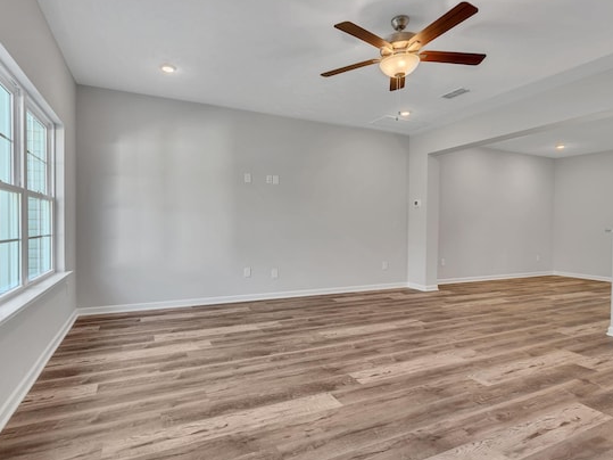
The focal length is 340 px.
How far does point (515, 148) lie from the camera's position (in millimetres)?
6963

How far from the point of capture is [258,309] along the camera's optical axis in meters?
4.51

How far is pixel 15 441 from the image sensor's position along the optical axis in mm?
1780

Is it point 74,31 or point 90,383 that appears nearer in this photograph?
point 90,383

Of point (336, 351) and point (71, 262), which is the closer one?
point (336, 351)

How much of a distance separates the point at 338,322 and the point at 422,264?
8.60ft

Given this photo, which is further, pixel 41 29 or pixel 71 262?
pixel 71 262

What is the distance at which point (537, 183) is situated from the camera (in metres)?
7.74

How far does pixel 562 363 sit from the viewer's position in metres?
2.81

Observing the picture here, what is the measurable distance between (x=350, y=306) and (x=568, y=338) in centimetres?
240

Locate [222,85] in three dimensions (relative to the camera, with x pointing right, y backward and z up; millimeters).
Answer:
(-990, -4003, 1697)

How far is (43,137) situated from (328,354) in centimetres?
329

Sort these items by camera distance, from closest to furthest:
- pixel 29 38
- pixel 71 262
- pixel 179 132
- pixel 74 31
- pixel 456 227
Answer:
pixel 29 38 < pixel 74 31 < pixel 71 262 < pixel 179 132 < pixel 456 227

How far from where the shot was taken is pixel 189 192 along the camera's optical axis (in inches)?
181

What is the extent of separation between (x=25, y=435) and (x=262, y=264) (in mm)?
3377

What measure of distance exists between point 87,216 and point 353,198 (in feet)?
12.5

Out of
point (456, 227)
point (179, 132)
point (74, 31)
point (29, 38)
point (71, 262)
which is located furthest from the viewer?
point (456, 227)

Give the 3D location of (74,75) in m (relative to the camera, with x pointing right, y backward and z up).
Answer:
(-2.59, -3.81, 1.72)

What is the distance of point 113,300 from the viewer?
4268 mm

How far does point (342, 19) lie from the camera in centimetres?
269

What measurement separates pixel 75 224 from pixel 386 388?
151 inches

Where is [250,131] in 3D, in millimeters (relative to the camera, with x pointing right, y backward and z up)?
(-808, -4941, 1431)

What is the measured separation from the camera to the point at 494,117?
455 centimetres
